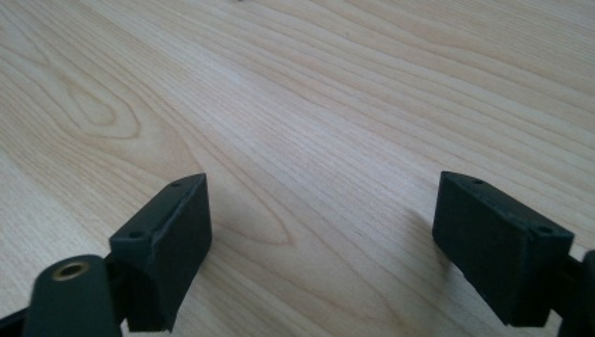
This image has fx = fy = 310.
camera range to point (202, 54) - 149 mm.
farther item, point (417, 223) vs point (192, 89) - Point (192, 89).
point (185, 42) or point (104, 159) farther away - Point (185, 42).
point (380, 186)/point (543, 20) closer to camera - Point (380, 186).
